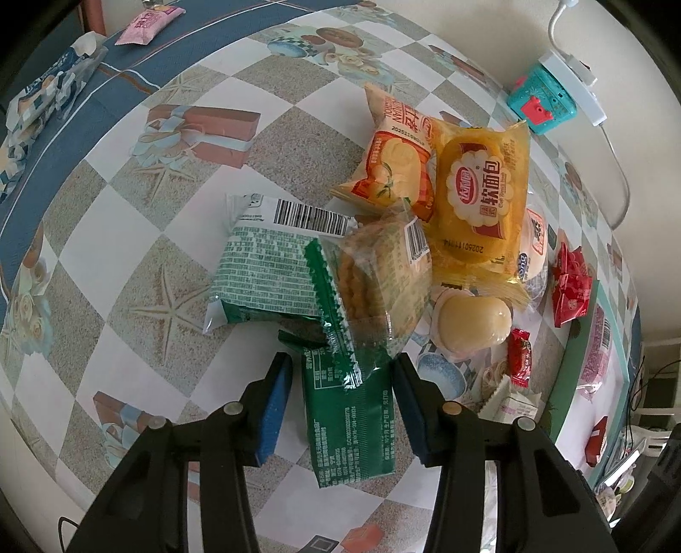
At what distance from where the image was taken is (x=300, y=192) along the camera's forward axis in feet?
0.469

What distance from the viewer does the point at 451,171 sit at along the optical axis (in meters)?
0.118

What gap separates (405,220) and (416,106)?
0.157 m

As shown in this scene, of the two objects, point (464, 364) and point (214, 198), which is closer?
point (214, 198)

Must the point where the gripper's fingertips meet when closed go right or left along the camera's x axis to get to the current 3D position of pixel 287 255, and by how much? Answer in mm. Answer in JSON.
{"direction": "left", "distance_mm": 22}

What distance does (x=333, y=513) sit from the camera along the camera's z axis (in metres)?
0.119

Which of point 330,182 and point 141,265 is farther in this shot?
point 330,182

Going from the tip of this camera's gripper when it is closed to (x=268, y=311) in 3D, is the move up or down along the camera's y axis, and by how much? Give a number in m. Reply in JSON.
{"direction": "up", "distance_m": 0.027}

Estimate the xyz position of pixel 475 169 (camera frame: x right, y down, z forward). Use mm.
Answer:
(71, -64, 112)

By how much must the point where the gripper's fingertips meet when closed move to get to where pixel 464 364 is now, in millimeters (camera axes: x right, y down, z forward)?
(84, 13, 25)

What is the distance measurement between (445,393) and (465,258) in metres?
0.087

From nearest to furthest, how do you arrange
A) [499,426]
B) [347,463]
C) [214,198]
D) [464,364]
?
1. [499,426]
2. [347,463]
3. [214,198]
4. [464,364]

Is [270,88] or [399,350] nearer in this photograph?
[399,350]

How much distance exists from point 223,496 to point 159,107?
0.760 ft

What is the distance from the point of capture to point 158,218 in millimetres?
119

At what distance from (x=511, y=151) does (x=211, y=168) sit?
17.3cm

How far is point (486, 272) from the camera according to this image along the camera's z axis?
5.09 inches

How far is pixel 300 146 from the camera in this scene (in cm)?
14.7

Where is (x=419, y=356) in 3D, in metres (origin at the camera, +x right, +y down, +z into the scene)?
(0.048, 0.038, 0.148)

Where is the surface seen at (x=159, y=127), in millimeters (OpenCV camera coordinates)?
(-126, -116, 123)

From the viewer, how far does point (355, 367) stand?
104 millimetres

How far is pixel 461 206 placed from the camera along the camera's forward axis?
0.382 ft

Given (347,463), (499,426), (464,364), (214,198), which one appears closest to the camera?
(499,426)

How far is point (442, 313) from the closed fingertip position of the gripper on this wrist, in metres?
0.070

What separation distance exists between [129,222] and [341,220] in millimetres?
125

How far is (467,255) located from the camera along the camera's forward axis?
12.0cm

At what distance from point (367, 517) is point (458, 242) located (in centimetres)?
17.7
